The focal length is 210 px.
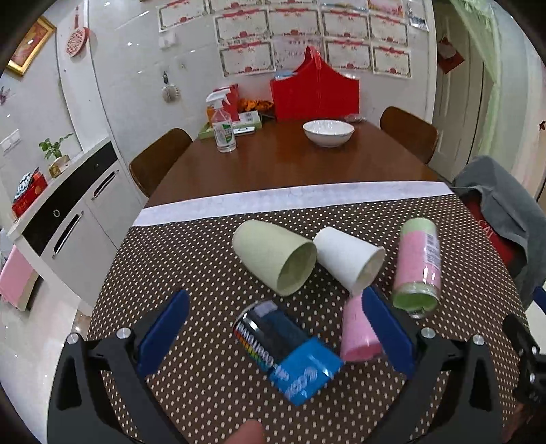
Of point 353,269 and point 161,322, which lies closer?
point 161,322

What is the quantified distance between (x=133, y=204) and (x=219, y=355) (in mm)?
1466

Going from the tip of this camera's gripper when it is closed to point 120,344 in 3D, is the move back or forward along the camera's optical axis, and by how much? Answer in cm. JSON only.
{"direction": "back", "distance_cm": 7.6}

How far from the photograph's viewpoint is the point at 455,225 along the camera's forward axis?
32.4 cm

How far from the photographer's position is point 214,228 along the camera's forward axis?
15.73 inches

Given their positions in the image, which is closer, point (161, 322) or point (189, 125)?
point (161, 322)

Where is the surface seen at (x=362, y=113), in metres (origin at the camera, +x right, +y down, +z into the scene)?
(0.518, -0.679, 1.036)

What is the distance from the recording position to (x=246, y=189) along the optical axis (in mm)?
486

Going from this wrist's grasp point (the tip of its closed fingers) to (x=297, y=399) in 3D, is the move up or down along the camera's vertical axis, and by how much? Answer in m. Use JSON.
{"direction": "down", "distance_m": 0.120}

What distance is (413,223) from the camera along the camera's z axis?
26.6 centimetres

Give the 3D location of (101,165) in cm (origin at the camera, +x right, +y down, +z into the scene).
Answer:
(-108.8, -39.3, 93.6)

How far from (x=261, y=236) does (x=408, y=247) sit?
20.2 centimetres

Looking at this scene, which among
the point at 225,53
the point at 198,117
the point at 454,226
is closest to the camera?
the point at 454,226

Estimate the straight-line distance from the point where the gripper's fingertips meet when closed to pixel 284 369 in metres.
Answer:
0.096

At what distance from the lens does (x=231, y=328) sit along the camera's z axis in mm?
252

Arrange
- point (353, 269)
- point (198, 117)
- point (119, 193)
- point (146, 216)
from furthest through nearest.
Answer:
point (119, 193) > point (198, 117) > point (146, 216) > point (353, 269)

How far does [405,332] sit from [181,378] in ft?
0.878

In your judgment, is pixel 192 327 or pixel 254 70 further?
pixel 254 70

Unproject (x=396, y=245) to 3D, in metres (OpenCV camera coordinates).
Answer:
(0.208, 0.028, 0.317)

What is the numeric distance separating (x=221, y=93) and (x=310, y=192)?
46.1 centimetres

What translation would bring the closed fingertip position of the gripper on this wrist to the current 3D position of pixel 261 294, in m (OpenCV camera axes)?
(-0.019, 0.059, 0.157)

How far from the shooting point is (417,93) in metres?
0.895

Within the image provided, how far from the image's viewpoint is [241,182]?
1.681 feet

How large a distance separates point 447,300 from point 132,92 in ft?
5.186

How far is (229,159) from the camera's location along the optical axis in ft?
2.068

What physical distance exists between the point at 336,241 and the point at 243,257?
12.8 centimetres

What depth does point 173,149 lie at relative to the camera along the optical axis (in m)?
0.784
